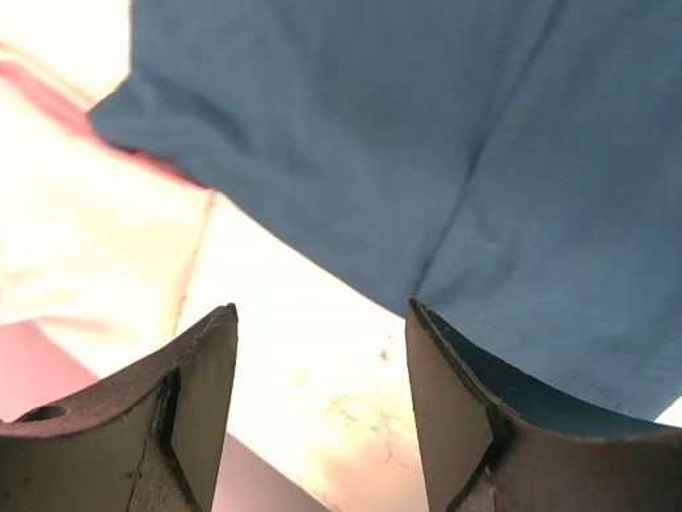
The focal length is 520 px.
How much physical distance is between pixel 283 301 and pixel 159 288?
0.09 m

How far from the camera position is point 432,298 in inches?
10.46

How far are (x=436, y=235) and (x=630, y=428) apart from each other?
21.0cm

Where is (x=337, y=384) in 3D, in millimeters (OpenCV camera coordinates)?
(-2, 81, 328)

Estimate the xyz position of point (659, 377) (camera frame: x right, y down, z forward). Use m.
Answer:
(0.135, 0.051, 0.221)

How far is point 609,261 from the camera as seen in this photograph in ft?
0.70

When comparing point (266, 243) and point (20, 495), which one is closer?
point (20, 495)

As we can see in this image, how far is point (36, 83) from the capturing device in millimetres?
312

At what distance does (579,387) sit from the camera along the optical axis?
238 mm

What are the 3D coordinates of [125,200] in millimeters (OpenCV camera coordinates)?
(-133, -34, 312)

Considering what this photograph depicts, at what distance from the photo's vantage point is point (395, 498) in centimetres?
35.2

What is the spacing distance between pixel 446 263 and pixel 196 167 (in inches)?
5.92

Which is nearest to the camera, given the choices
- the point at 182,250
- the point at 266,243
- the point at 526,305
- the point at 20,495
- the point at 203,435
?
the point at 20,495

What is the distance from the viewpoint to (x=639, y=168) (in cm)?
19.5

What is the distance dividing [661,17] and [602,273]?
0.10 metres

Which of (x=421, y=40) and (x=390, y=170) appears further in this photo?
(x=390, y=170)

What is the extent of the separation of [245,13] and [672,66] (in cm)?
17.9

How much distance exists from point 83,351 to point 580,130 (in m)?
0.37

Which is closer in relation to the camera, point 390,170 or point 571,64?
point 571,64

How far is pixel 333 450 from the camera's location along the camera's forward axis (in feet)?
1.19

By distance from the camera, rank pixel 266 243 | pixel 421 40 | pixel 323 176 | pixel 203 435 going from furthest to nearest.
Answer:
pixel 266 243, pixel 323 176, pixel 421 40, pixel 203 435

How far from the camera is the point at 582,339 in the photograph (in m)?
0.23

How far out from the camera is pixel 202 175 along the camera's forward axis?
29.4 cm
